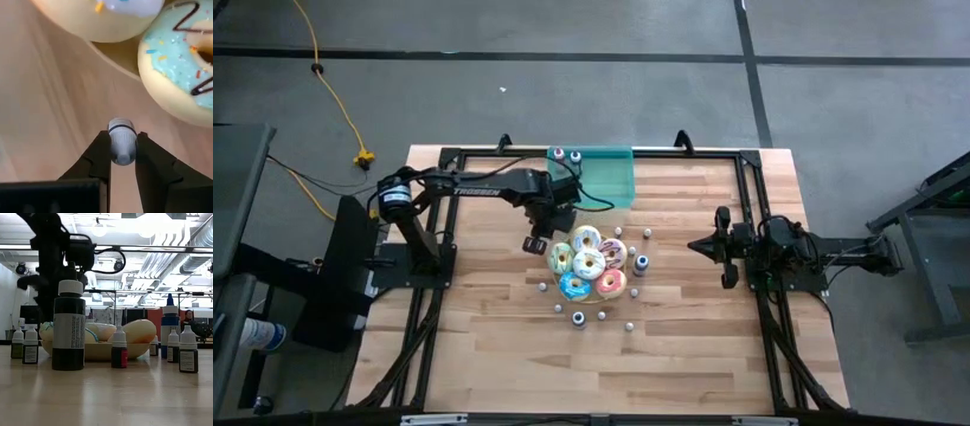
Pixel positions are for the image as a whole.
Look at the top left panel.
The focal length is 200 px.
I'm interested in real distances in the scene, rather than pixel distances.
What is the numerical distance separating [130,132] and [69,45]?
0.276ft

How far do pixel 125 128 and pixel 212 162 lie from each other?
0.109 m

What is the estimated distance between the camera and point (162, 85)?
0.102m

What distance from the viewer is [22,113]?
158mm

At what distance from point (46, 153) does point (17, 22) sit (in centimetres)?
10.1

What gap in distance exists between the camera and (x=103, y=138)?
0.095 meters

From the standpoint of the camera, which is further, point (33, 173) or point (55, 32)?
point (33, 173)

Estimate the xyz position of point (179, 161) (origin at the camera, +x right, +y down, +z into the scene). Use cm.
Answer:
(2.7, 2.0, 7.3)

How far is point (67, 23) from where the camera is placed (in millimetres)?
93

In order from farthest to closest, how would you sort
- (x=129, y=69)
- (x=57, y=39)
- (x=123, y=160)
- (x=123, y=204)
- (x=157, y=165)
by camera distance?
(x=123, y=204)
(x=57, y=39)
(x=129, y=69)
(x=123, y=160)
(x=157, y=165)

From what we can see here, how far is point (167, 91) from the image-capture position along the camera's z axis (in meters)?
0.101

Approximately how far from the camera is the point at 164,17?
0.367 ft

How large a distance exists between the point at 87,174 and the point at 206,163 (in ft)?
0.469

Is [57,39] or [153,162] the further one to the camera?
[57,39]

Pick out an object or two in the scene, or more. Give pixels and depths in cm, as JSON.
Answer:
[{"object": "tiny pale food coloring bottle", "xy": [122, 140], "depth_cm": 9.6}]

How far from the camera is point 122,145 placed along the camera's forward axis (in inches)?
3.66

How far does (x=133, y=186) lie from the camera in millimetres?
172

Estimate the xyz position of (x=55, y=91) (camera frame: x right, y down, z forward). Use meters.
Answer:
(-0.039, -0.011, 0.156)
